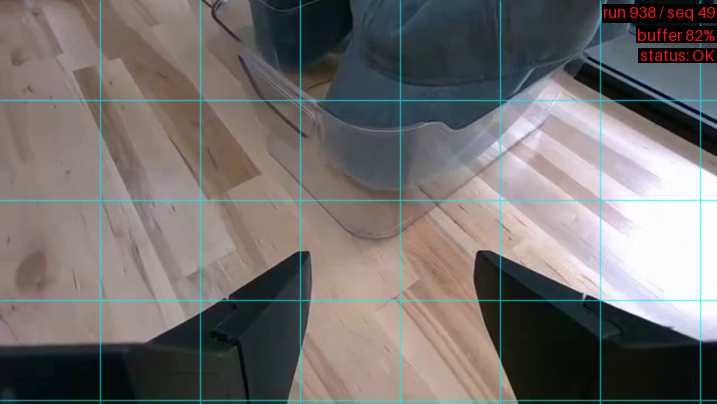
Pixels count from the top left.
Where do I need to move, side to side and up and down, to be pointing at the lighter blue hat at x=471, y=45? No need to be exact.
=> 5 centimetres right, 7 centimetres up
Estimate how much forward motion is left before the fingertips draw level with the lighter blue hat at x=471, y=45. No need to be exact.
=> 12 centimetres
